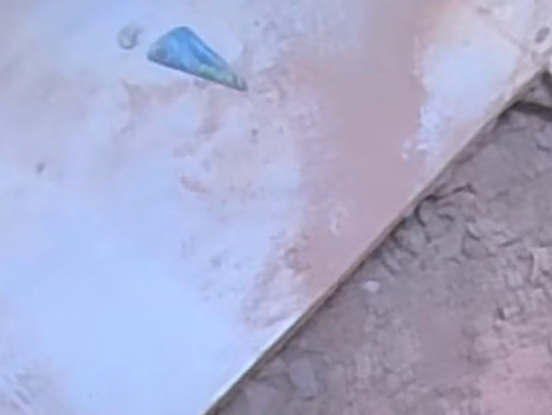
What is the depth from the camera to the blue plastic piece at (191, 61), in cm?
54.2
